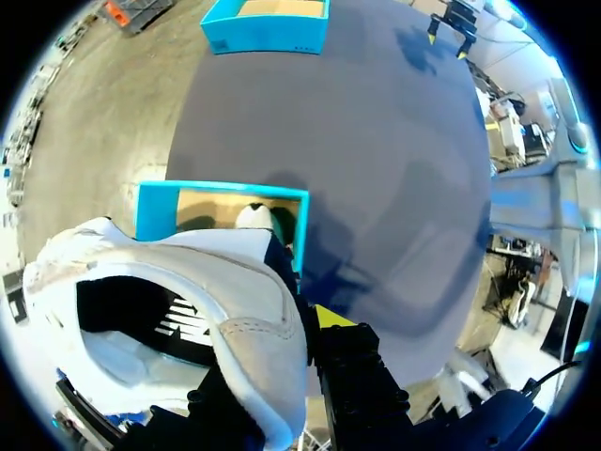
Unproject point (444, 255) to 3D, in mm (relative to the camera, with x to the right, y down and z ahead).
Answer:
(405, 70, 442)

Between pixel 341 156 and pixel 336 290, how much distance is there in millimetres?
302

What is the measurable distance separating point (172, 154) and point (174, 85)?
1.228m

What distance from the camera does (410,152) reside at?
41.2 cm

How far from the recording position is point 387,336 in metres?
0.459

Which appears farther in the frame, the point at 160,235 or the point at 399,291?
the point at 399,291

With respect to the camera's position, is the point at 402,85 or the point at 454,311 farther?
the point at 454,311

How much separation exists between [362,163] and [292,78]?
0.273 metres

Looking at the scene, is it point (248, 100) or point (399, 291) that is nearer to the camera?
point (248, 100)

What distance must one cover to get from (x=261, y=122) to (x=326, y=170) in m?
0.183

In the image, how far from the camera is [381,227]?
1.399 feet

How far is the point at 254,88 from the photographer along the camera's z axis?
1.254 ft

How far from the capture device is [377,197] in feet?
1.376

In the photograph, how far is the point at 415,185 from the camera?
1.378ft

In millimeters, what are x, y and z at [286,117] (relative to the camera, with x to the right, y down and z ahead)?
(-27, -251, 394)

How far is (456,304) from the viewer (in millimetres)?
463

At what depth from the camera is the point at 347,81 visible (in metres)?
0.388
